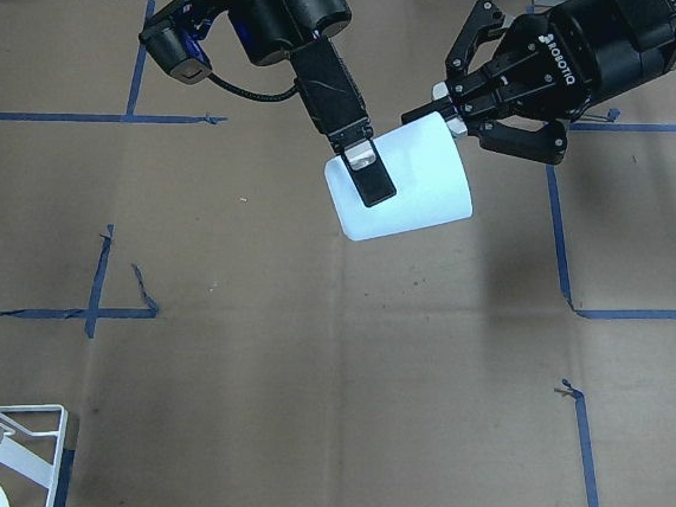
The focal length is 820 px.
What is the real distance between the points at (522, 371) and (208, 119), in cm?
45.9
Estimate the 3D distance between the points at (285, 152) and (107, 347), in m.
0.285
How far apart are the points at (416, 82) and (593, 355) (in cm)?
38.6
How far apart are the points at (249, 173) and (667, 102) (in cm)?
51.1
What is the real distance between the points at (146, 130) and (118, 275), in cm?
18.2
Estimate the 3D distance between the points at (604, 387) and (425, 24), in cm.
49.6
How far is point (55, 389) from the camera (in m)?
0.802
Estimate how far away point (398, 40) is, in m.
1.039
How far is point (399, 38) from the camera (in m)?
1.040
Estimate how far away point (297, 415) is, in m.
0.800
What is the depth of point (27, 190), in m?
0.910
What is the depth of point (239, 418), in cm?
79.6
